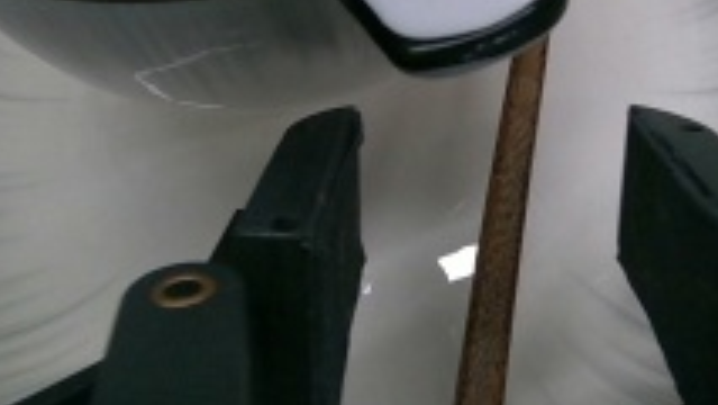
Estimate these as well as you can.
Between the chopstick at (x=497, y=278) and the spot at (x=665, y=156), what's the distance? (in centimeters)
5.5 centimeters

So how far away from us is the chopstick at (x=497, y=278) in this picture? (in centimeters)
13.2 centimeters

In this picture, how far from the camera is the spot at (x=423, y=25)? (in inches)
2.3 inches

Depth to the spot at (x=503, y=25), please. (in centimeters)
5.8 centimeters

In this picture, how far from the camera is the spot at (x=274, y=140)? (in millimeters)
151 millimeters

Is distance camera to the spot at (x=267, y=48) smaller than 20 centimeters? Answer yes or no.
Yes

